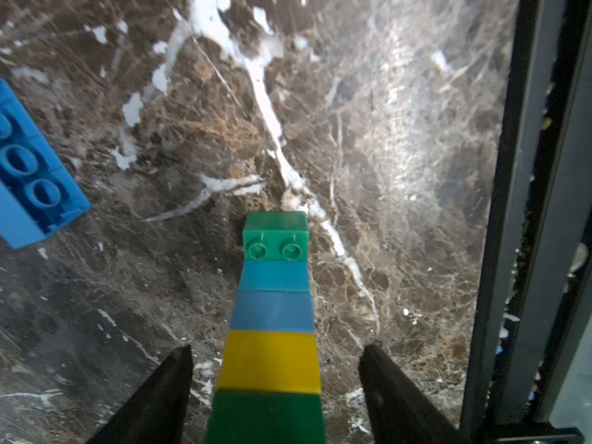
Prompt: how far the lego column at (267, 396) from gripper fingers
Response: ~22 mm

